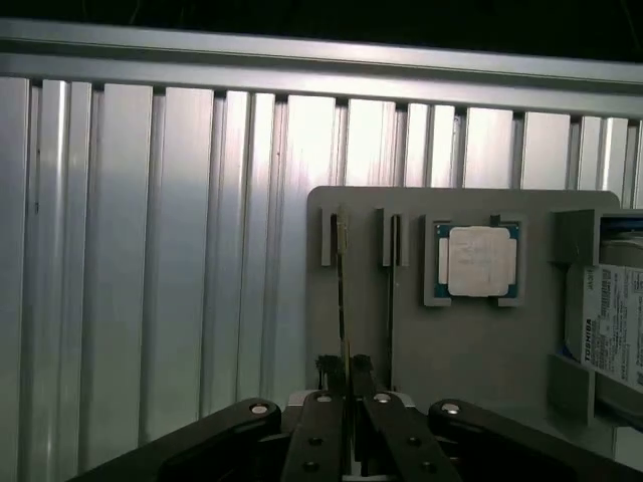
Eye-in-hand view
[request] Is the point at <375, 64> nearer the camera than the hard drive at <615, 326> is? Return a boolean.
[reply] false
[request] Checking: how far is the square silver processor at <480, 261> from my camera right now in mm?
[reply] 242 mm
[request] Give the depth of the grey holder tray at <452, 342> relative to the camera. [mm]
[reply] 256 mm
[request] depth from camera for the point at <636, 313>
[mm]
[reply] 197 mm
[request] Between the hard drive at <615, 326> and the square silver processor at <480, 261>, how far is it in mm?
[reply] 76 mm
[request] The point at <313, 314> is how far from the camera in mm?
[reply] 255 mm
